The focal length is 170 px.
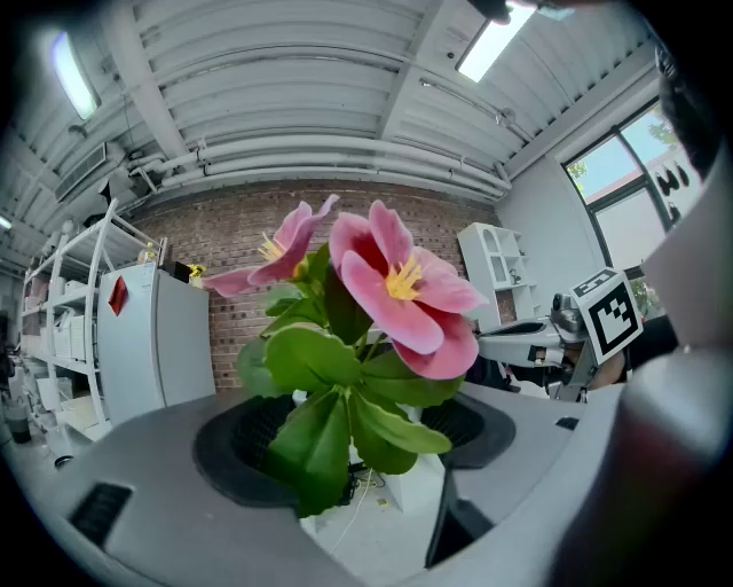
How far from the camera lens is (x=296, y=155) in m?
1.144

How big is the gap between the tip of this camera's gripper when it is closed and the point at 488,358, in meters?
0.164

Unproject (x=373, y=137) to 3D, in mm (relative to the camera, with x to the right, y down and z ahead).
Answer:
(80, -1578, 1395)

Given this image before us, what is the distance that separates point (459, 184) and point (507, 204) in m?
0.965

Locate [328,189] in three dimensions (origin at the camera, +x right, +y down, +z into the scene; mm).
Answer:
(-360, -985, 1483)

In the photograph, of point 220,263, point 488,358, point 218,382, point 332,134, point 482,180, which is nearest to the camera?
point 488,358

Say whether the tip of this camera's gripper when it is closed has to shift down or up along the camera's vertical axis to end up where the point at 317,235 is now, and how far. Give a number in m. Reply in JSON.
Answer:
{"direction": "up", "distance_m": 0.530}

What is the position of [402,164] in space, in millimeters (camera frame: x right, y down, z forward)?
(349, -1233, 1415)

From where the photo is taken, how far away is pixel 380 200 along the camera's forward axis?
1611 mm

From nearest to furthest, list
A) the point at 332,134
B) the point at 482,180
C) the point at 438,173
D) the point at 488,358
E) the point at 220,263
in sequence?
the point at 488,358
the point at 220,263
the point at 332,134
the point at 438,173
the point at 482,180

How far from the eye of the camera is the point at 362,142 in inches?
44.81

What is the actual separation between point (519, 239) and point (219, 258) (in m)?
3.427

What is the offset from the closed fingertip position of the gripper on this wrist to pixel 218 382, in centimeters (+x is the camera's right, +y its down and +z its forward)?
(-107.2, 59.0, 82.8)

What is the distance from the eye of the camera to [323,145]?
1092 millimetres

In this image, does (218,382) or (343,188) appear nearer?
(218,382)

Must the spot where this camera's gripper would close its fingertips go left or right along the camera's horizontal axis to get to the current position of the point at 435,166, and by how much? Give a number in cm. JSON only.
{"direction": "right", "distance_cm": 73.6}

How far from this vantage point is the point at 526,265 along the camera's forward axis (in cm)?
175.3

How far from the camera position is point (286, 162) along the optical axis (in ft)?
3.797

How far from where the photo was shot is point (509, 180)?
1732mm

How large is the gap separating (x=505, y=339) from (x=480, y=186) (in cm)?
246.9

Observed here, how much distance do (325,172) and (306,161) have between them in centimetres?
30.3

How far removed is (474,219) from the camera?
6.497ft

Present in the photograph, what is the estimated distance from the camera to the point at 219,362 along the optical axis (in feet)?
3.190

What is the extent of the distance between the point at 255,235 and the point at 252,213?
0.229 meters

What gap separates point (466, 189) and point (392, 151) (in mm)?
1208

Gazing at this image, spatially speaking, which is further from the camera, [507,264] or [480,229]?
[507,264]

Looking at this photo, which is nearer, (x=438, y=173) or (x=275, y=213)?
(x=275, y=213)
